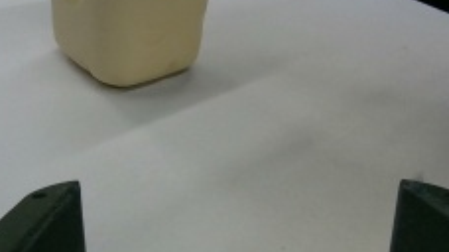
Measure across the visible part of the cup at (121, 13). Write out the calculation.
True size ≈ 9.8 cm
Endpoints: (52, 13), (203, 13)
Size in pixels = 203 - 52 = 151 px
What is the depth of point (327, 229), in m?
0.218
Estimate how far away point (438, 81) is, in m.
0.368
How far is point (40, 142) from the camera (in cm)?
23.3
